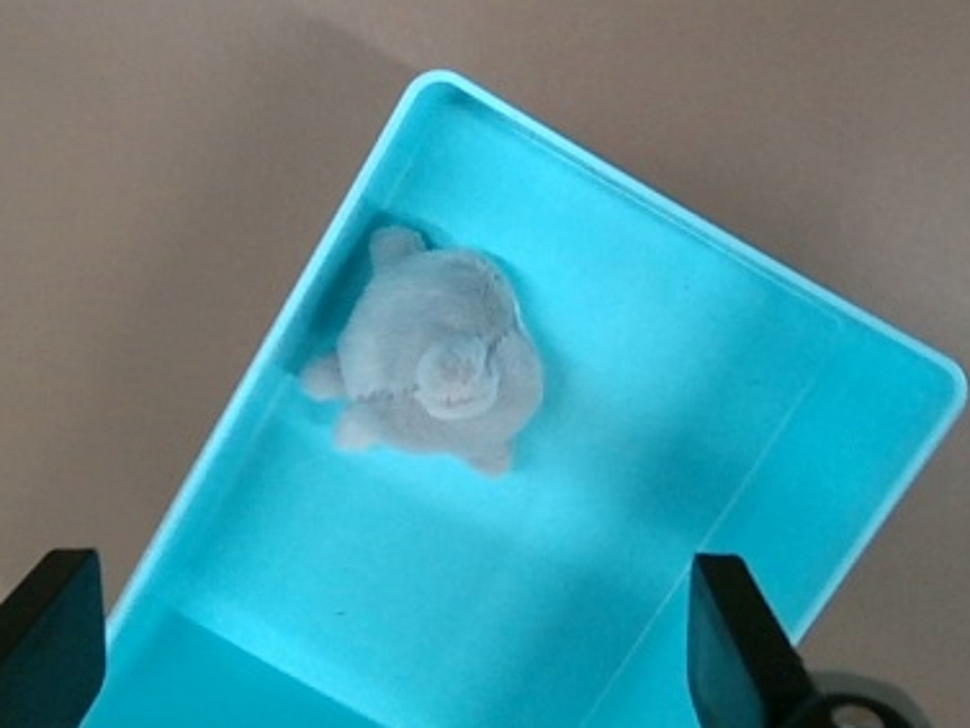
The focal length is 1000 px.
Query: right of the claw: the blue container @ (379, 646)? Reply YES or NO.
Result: NO.
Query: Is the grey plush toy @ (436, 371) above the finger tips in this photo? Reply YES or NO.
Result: YES.
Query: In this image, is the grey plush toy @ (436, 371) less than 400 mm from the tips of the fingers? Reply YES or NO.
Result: YES.
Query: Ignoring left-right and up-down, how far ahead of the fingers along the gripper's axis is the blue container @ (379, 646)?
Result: 33.1 cm.
